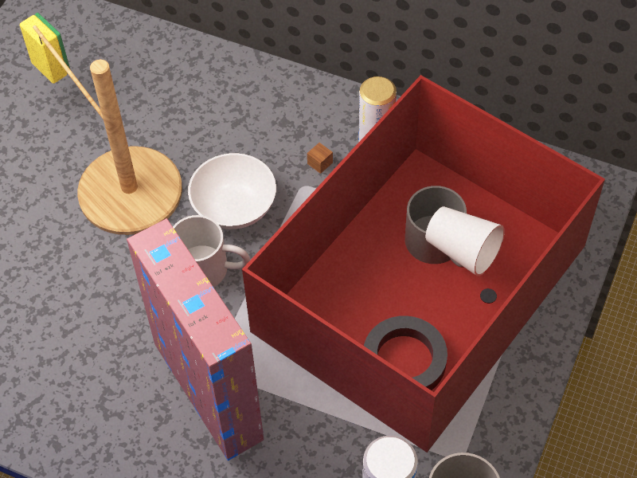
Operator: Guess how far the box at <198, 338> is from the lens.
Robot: 4.8 ft
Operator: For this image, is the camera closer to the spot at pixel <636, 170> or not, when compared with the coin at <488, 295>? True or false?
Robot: false
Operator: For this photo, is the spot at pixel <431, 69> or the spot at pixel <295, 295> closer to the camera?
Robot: the spot at pixel <295, 295>
